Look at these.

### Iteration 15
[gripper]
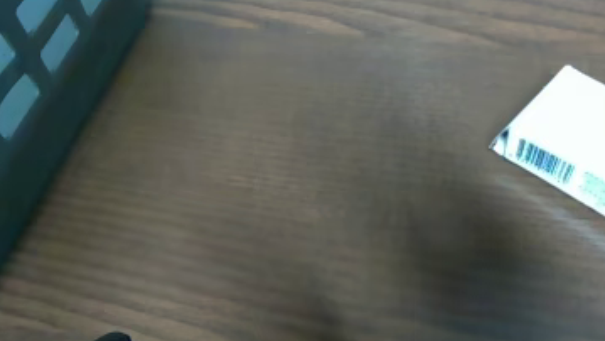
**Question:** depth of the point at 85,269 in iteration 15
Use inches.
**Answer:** 9.5 in.


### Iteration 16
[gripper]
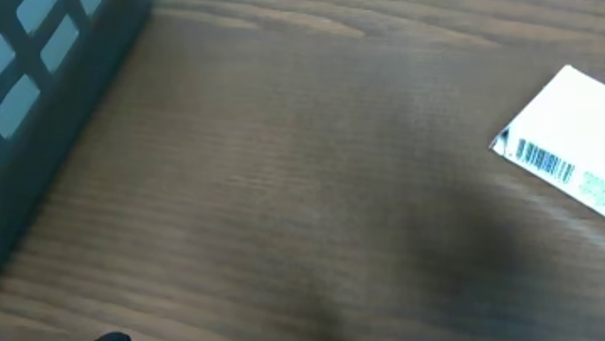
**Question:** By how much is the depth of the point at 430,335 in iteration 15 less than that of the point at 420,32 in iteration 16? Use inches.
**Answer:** 3.4 in.


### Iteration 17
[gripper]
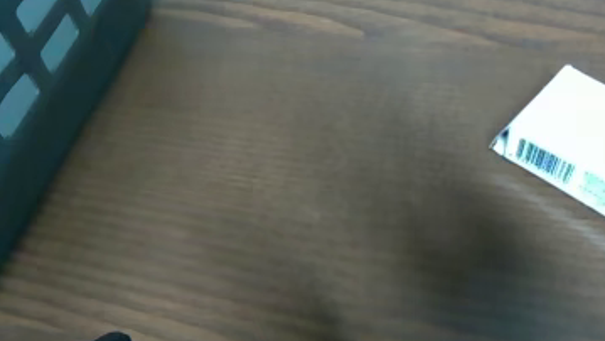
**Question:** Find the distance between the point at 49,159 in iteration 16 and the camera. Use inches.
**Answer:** 10.2 in.

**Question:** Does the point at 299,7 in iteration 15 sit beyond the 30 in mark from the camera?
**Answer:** No.

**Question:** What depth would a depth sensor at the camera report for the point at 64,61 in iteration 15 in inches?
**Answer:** 9.9 in.

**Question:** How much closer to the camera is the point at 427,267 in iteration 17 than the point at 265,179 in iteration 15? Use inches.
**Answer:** 1.3 in.

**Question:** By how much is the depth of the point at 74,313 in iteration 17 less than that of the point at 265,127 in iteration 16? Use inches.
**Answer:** 1.5 in.

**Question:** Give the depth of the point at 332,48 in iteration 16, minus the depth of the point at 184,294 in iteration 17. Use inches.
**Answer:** 2.6 in.

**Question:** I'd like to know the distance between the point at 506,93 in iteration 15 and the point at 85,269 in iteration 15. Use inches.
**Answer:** 8.2 in.

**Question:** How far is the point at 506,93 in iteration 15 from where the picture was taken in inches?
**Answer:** 10.3 in.

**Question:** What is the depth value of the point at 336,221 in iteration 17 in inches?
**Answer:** 9.3 in.

